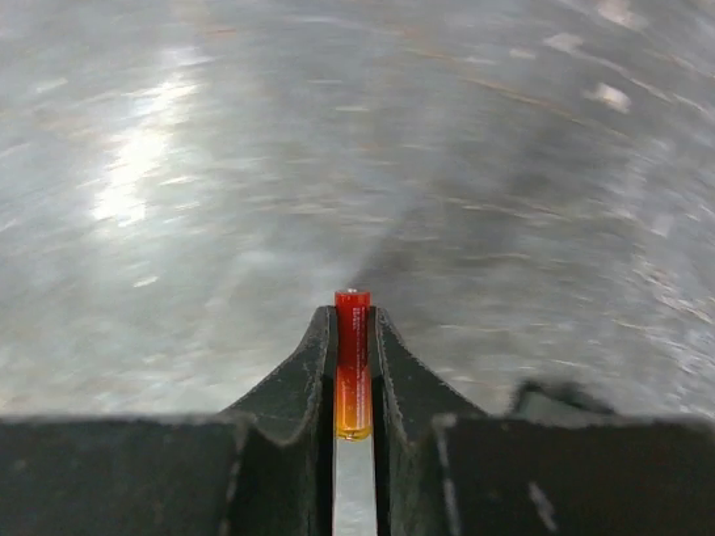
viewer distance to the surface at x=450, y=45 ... 6 inches
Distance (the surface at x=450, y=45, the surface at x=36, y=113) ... 5 inches
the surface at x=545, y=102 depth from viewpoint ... 6 inches
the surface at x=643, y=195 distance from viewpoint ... 6 inches
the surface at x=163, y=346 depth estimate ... 7 inches
